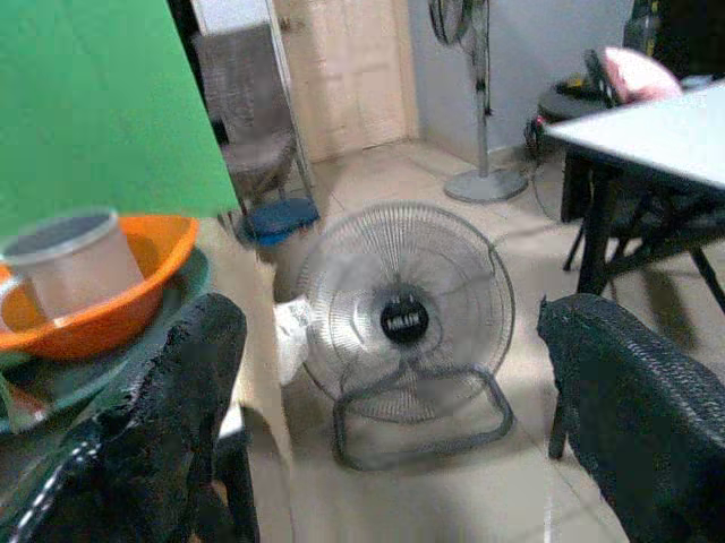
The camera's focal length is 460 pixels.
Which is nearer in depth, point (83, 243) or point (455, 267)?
point (83, 243)
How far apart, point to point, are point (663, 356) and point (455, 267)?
roughly 31.8 inches
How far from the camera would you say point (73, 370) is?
roughly 11.6 inches
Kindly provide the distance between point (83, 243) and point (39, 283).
roughly 1.4 inches
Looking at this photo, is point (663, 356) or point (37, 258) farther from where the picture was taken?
point (37, 258)
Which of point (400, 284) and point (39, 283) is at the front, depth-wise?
point (39, 283)
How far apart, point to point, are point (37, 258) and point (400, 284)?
roughly 25.5 inches
